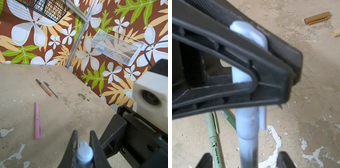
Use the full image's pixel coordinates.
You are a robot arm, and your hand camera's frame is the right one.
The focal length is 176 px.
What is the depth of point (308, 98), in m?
0.30
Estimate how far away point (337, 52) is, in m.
0.34
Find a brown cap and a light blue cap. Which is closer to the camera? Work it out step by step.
Brown cap: pixel (316, 17), depth ≈ 40.4 cm
Light blue cap: pixel (248, 34), depth ≈ 7.6 cm
Comparison: 7.6 < 40.4
Closer: light blue cap
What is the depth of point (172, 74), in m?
0.09
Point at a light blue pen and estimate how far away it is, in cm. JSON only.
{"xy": [247, 151], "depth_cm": 9.7}
